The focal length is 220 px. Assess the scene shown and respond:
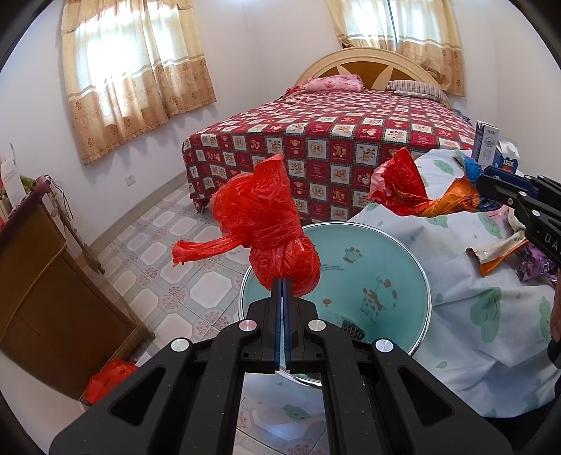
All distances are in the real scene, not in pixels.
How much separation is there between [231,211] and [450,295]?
0.256 meters

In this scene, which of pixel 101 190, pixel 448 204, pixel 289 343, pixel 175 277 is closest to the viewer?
pixel 289 343

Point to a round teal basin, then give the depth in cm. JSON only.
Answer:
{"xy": [403, 266], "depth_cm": 25.1}

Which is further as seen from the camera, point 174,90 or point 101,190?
point 174,90

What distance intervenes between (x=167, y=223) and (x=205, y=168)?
0.623 meters

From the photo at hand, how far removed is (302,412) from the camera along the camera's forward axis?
0.296 meters

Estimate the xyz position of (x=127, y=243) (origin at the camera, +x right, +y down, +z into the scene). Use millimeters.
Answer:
(-1248, 107, 1440)

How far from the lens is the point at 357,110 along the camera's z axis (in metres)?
0.951

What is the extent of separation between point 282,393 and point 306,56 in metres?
3.118

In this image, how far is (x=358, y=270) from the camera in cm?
33.6

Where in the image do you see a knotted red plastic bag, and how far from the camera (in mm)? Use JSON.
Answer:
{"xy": [267, 224], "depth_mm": 125}

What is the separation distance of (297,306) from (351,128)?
76.1cm

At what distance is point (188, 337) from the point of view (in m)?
0.809

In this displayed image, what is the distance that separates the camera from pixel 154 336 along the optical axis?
0.804 metres

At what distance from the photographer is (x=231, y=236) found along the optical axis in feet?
0.417

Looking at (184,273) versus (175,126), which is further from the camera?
(175,126)

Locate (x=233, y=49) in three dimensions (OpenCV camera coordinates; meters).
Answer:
(-0.610, -2.320, 1.989)

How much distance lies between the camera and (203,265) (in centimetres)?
114.7

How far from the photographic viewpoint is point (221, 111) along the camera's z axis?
2243 mm
